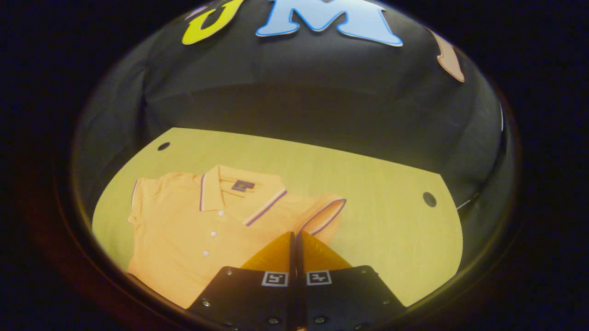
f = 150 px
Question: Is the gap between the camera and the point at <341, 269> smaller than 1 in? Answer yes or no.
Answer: no

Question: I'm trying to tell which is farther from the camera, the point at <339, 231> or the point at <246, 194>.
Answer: the point at <246, 194>

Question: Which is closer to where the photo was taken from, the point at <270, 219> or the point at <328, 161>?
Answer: the point at <270, 219>

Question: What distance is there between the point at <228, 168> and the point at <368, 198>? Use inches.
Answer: 12.1 in

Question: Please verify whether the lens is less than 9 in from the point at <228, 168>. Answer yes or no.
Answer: no

